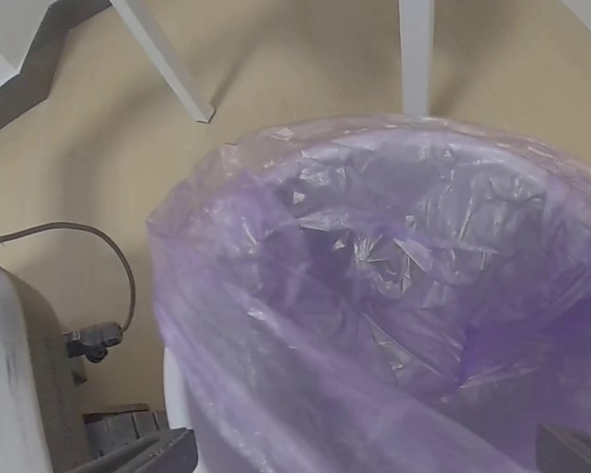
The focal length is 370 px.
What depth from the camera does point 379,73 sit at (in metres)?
0.521

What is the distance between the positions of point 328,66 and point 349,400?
0.532 m

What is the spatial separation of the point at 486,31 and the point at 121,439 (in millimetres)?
719

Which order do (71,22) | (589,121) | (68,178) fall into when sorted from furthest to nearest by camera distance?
(71,22), (68,178), (589,121)

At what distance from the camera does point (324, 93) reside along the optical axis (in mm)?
531

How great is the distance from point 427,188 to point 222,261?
4.36 inches

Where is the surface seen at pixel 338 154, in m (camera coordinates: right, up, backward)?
(0.021, 0.042, -0.187)

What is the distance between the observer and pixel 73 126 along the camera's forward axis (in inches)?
26.90

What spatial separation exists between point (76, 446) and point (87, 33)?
0.971m

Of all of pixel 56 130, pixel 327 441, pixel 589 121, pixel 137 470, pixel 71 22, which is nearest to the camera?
pixel 137 470

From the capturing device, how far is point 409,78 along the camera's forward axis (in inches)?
13.16

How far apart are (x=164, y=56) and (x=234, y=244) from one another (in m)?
0.387

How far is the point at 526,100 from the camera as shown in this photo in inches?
17.18

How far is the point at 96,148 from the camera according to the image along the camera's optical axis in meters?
0.629

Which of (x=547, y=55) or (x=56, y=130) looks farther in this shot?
(x=56, y=130)

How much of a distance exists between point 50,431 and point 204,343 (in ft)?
0.579

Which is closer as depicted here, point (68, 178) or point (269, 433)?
point (269, 433)

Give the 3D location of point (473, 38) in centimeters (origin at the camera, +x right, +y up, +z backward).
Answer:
(27.2, 31.9, -50.3)

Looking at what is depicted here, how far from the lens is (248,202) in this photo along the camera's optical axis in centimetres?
17.9

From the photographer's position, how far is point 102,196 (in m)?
0.576

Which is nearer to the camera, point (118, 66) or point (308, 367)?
point (308, 367)

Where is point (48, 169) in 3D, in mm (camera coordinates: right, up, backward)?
(-477, 128, -655)

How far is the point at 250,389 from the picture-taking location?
14.8cm
